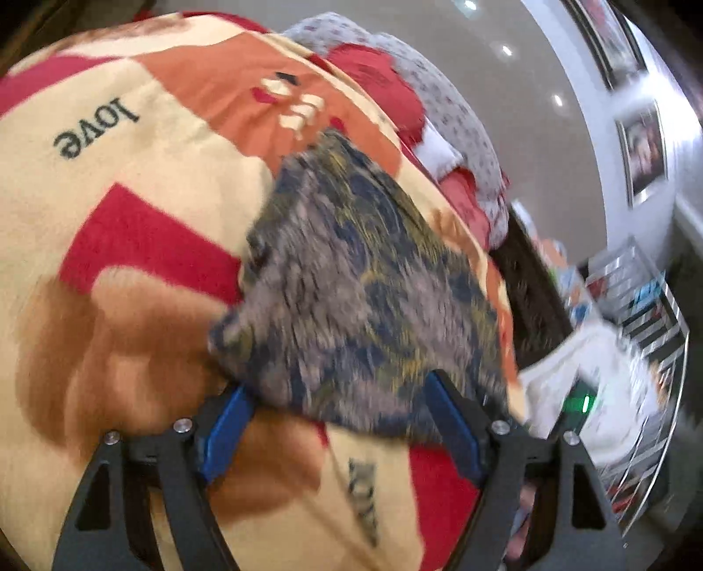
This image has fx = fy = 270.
For this image, determine the depth of the spot at (x=189, y=345). [cm] Digits only. 9.0
How do the spot at (x=372, y=330) and the spot at (x=369, y=215) compare, which is closer to the camera? spot at (x=372, y=330)
Distance from camera: which is greater, the spot at (x=311, y=204) or the spot at (x=478, y=372)? spot at (x=478, y=372)
The spot at (x=456, y=126) further away than the spot at (x=353, y=366)? Yes
how far apart the spot at (x=189, y=345) and the spot at (x=311, y=204)
[cm] Digits only. 11.3
What is the true 3D distance from the spot at (x=353, y=366) to the spot at (x=372, y=330)? [cm] Digits only. 3.1
So how far is the spot at (x=369, y=215) from the spot at (x=456, y=126)? [cm] Digits only. 95.2
